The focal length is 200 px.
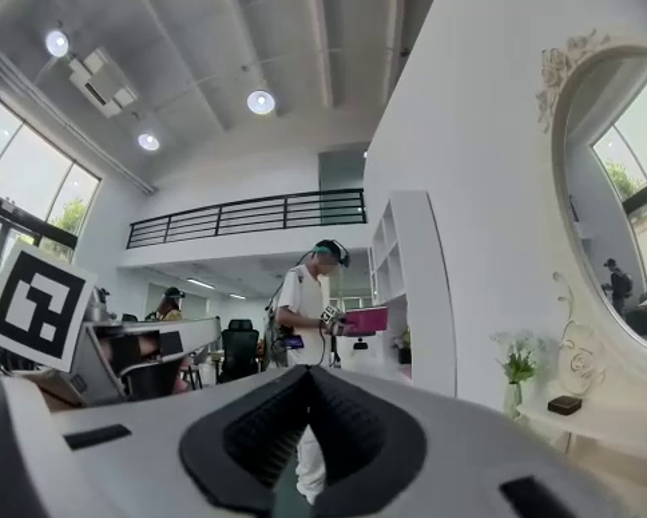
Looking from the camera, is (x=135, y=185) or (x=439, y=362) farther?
(x=135, y=185)

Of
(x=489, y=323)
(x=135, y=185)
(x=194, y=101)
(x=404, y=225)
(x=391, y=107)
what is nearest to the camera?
(x=489, y=323)

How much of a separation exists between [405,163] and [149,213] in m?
6.341

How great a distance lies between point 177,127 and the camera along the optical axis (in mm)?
4144

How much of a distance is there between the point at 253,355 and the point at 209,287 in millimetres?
4023

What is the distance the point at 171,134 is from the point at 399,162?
615.4cm

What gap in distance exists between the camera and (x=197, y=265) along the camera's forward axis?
13.714ft

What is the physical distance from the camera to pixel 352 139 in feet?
14.608

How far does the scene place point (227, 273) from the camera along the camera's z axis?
4.735 meters

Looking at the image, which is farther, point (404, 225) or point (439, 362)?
point (404, 225)

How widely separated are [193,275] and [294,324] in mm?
5049

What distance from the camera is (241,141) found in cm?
471.7

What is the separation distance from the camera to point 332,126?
4585 mm

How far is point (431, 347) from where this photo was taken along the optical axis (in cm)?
92.9

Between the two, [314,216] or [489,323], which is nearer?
[489,323]

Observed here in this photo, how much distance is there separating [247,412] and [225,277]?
5637 millimetres

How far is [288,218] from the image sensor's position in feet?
12.997

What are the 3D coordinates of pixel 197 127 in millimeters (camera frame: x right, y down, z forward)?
(-3357, -3615, 4322)

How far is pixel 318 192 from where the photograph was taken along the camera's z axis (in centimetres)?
409.3

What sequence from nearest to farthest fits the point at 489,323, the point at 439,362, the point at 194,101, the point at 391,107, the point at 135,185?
the point at 489,323 → the point at 439,362 → the point at 391,107 → the point at 194,101 → the point at 135,185

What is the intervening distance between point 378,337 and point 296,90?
5.404m

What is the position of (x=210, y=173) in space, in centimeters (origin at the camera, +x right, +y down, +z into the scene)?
(-296.7, -231.3, 466.0)

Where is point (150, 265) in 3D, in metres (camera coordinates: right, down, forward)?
(-4.231, 0.129, 3.932)
